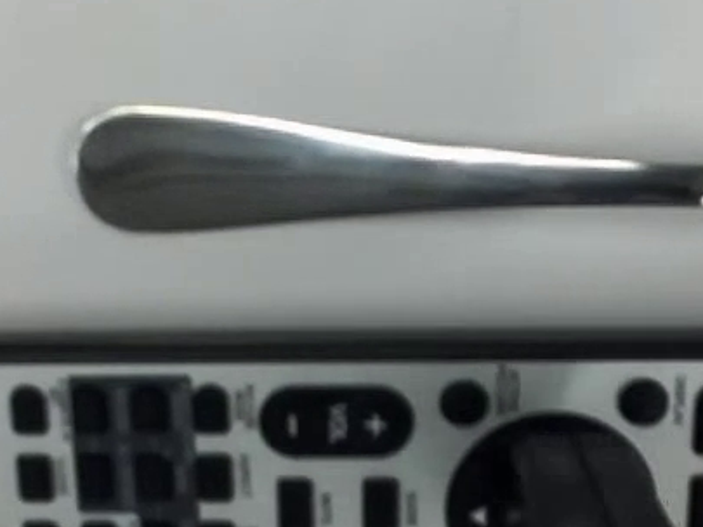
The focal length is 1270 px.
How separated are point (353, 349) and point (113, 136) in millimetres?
48

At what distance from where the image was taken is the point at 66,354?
18.9 cm

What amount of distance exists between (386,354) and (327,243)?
0.020 meters

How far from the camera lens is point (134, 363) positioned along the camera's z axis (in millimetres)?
188

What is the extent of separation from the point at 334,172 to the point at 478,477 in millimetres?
50

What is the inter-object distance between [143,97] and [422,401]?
0.061 m

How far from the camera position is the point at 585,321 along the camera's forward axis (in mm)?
197

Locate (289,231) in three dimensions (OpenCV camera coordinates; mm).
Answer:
(-10, -5, 196)

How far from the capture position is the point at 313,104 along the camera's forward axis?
7.56 inches

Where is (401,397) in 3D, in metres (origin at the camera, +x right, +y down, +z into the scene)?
(0.007, 0.020, 0.187)

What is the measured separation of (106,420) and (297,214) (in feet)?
0.139

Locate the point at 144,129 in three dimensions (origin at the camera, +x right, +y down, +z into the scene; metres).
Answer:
(-0.031, -0.020, 0.192)

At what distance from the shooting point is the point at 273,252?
0.196 m

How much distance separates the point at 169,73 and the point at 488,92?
0.155 feet

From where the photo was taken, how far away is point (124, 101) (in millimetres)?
193

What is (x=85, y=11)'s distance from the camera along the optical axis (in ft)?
0.624

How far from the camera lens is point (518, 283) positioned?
19.6 centimetres

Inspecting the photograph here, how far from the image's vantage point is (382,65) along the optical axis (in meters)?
0.190
